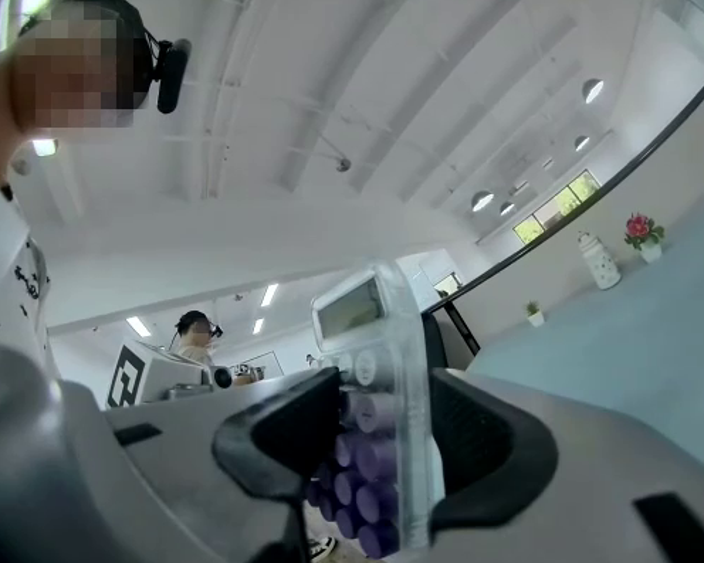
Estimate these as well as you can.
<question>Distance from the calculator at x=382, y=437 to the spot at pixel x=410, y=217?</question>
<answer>About 4.819 meters.</answer>
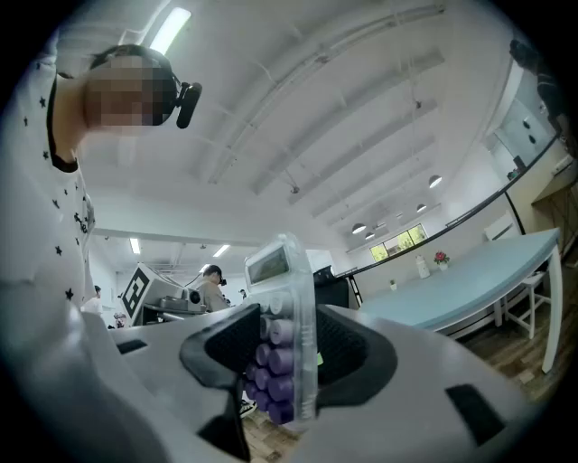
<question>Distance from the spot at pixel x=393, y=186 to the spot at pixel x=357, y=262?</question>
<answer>About 3.706 meters.</answer>
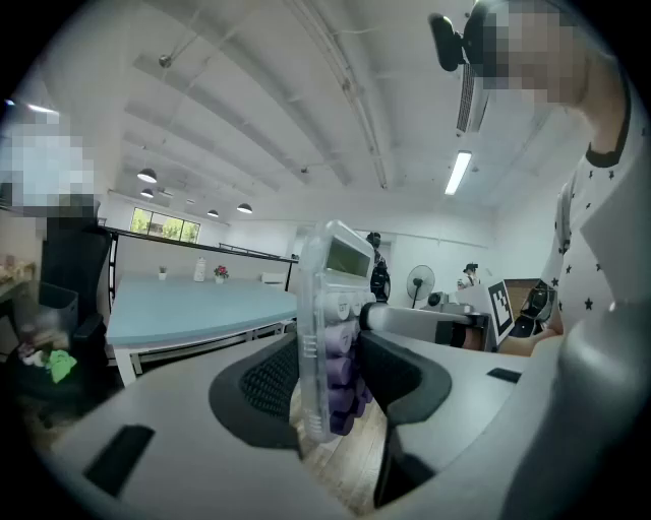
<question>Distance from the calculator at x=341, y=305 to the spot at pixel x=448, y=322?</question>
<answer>About 0.089 meters.</answer>
